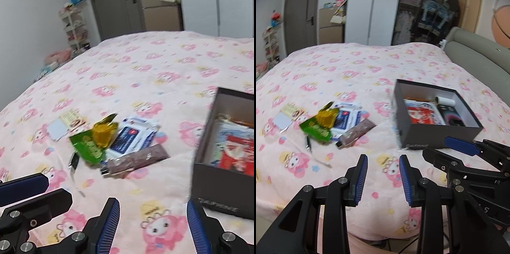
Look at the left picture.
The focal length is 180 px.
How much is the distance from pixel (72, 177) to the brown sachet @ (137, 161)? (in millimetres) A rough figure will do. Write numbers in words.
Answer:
One hundred fifty-two millimetres
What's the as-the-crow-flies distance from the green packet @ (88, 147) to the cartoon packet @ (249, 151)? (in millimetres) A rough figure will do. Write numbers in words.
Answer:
Three hundred fifty-eight millimetres
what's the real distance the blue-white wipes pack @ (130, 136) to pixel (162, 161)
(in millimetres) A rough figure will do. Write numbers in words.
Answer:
One hundred nine millimetres
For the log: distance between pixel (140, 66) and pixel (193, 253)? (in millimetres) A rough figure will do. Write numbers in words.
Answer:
Seven hundred thirty-seven millimetres
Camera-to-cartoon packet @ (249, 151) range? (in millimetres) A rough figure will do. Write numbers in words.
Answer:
Two hundred eighty-two millimetres
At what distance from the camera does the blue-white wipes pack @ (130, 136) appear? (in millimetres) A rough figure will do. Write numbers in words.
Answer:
Four hundred twenty-eight millimetres
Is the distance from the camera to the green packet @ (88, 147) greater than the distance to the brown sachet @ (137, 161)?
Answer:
Yes
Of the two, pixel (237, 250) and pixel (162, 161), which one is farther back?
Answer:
Pixel (162, 161)
